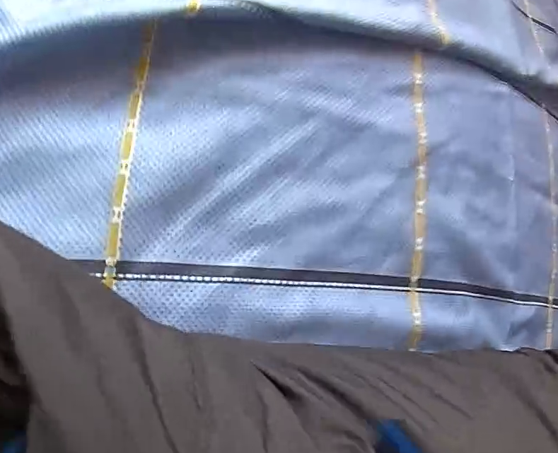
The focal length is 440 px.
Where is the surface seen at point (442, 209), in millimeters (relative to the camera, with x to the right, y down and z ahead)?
(94, -12, 238)

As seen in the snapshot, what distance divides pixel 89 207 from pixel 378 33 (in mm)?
185

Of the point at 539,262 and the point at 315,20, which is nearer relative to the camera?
the point at 315,20

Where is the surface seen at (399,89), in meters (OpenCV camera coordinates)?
(0.070, -0.080, 0.236)

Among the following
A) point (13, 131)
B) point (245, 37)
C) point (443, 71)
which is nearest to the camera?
point (13, 131)

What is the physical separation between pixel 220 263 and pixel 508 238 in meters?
0.20

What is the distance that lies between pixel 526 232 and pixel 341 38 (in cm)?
18.1

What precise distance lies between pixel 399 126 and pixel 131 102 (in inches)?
5.53

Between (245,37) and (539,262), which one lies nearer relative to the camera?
(245,37)

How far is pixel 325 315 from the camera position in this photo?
19.7 cm

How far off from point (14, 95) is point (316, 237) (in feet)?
0.48

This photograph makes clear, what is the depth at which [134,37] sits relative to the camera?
0.570 ft

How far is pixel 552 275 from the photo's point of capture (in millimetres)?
287

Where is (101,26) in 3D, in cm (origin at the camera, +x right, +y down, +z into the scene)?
(-7.3, -9.2, 16.7)

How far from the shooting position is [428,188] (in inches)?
9.24

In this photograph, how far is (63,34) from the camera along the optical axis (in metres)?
0.16

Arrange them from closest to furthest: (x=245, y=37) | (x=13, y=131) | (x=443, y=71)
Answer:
(x=13, y=131), (x=245, y=37), (x=443, y=71)

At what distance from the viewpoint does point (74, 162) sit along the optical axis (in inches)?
6.28

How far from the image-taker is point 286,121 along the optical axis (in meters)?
0.20

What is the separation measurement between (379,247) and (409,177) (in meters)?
0.05

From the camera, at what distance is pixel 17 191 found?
148 mm

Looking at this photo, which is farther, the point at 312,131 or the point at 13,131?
the point at 312,131

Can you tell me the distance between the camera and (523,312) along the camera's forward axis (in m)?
0.27
